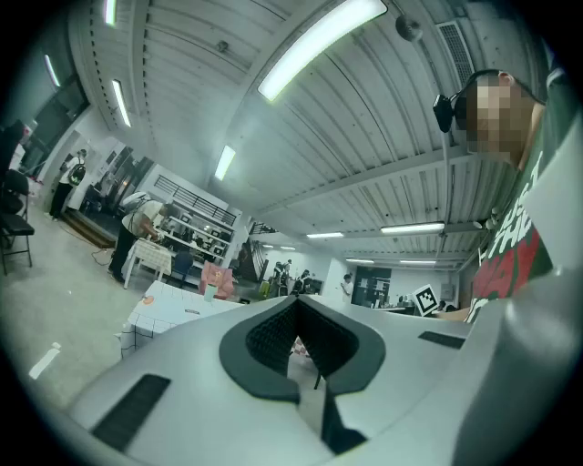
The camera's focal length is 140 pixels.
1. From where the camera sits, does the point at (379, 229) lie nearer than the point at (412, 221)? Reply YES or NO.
NO
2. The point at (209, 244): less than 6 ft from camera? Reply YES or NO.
NO
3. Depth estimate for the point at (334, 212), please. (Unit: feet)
11.0 ft
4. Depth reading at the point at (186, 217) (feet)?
9.9 ft
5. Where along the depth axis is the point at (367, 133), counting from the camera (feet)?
4.5 ft
